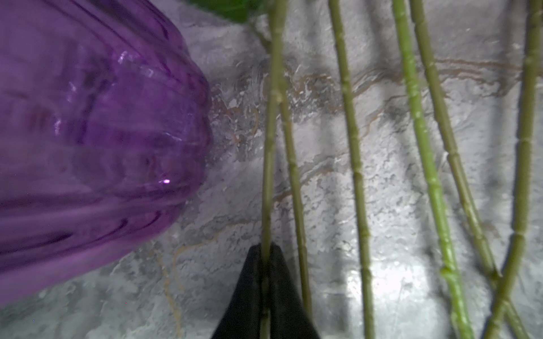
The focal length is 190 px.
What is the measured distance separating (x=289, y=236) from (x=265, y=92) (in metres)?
0.071

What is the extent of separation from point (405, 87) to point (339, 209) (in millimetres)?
65

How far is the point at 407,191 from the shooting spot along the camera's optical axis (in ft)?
0.301

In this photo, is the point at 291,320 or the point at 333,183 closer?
the point at 291,320

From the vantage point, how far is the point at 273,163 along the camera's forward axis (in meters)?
0.099

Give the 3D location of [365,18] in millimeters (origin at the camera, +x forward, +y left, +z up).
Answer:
(97, -50, 67)

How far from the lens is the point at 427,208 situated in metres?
0.091

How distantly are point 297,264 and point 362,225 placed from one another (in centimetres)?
3.7

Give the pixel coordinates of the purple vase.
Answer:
(103,132)

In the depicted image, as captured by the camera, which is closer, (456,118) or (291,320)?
(291,320)

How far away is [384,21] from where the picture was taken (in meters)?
0.096

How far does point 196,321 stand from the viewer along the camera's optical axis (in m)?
0.099

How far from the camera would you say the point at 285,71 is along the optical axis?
0.327 ft

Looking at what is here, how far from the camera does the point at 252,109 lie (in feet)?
0.330

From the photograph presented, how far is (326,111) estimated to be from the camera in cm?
9.7

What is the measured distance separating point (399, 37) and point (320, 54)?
4.0cm

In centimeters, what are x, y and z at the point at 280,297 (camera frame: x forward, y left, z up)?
(7.0, -0.5, -4.8)
